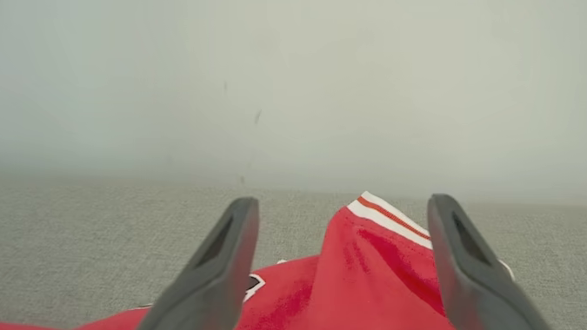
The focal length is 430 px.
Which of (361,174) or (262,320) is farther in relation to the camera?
(361,174)

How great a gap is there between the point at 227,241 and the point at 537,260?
0.267m

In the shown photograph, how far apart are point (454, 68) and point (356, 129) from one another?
124 millimetres

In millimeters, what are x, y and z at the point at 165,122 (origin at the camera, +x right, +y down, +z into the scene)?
(-146, -49, 527)

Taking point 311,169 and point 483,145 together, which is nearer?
point 483,145

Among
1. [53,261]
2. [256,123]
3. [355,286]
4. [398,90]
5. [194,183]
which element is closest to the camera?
[355,286]

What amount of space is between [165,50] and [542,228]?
40.9cm

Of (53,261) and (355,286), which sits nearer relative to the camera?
(355,286)

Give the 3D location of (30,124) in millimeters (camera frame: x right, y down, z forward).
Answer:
(-314, -47, 566)

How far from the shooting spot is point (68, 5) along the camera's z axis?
0.482 metres

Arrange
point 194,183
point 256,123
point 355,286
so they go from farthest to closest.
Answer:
1. point 194,183
2. point 256,123
3. point 355,286

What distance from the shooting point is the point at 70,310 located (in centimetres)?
26.7

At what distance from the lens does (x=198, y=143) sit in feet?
1.748

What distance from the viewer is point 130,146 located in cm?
55.4

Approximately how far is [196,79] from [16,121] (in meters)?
0.244

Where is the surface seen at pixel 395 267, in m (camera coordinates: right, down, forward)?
(0.048, 0.048, 0.193)

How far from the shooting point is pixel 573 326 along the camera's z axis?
22.6 cm

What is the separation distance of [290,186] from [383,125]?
140 mm

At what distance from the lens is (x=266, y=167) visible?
20.86 inches

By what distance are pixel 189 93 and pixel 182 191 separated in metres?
0.150

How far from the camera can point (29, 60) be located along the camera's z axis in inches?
20.61

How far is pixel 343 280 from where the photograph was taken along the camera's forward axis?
19.6cm

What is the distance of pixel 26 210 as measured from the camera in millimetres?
373
